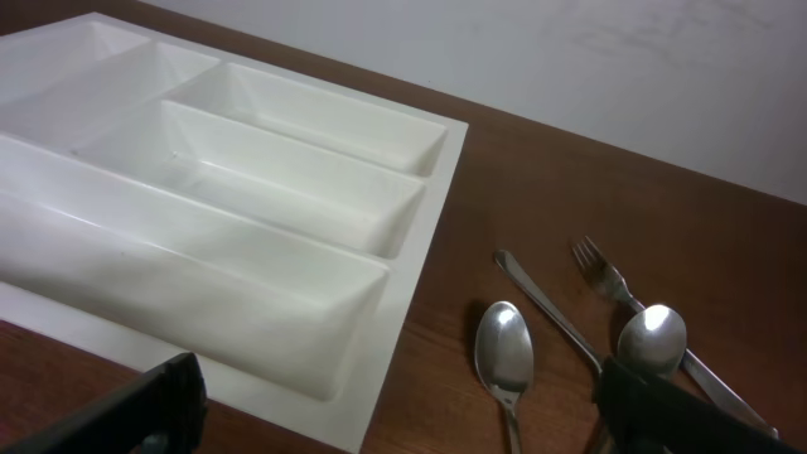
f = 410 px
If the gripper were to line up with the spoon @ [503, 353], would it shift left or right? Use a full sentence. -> In this image, the spoon @ [503, 353] sits on the gripper's right.
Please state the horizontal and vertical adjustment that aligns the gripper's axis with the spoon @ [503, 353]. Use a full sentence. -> The sideways and vertical offset from the gripper's axis to the spoon @ [503, 353] is 0.065 m to the right and 0.109 m down.
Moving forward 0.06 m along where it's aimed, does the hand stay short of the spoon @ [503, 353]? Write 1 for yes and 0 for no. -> 1
